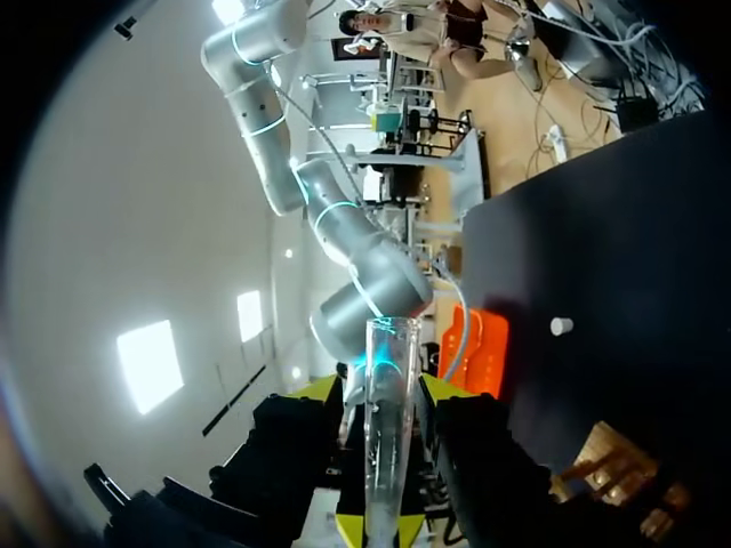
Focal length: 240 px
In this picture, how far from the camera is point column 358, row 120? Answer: 4.70 m
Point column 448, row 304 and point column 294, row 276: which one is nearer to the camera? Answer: point column 448, row 304
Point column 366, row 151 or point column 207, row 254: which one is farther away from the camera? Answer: point column 366, row 151
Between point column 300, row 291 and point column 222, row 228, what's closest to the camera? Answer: point column 222, row 228
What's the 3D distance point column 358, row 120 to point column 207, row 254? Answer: 4.62 m
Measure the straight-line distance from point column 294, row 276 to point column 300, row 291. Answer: 0.56 m
